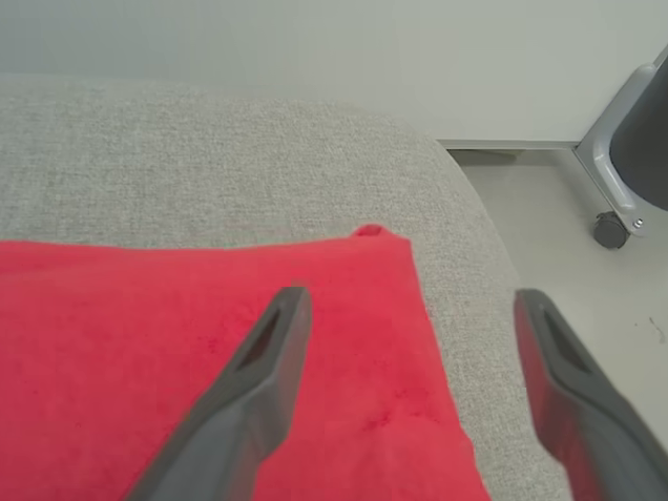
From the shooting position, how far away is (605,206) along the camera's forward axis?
0.917 metres

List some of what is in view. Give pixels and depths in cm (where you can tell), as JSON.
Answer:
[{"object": "red garment", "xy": [36, 409]}, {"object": "grey fabric cushion", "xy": [36, 157], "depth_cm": 23.7}]

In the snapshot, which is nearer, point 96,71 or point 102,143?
point 102,143

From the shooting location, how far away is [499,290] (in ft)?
0.872

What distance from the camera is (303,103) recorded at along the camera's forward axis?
324 millimetres

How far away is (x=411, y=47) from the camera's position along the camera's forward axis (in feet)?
2.046

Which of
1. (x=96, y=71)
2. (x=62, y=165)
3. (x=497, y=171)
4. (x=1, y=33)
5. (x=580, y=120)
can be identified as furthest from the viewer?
(x=497, y=171)

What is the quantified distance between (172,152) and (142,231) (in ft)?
0.182

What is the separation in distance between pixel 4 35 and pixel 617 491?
61.7 cm

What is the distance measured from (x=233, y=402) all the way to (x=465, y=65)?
670 mm

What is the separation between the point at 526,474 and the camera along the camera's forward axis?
20.5 centimetres

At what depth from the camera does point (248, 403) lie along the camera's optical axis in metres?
0.080

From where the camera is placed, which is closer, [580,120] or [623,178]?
[580,120]

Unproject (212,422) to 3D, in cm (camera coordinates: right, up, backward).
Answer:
(-1.7, -2.5, -7.6)

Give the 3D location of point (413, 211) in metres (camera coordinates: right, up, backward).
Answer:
(0.043, 0.021, -0.279)

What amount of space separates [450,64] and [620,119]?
0.351 meters

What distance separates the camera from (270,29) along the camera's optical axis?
565 mm

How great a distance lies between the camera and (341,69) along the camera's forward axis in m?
0.628
